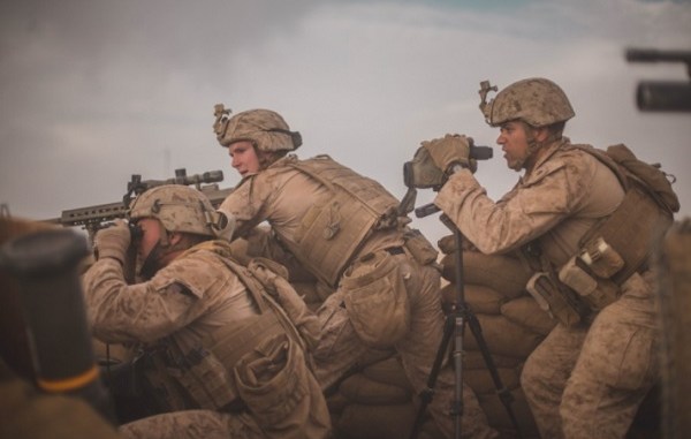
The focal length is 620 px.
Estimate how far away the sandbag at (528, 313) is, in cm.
443.8
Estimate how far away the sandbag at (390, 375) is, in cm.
497.3
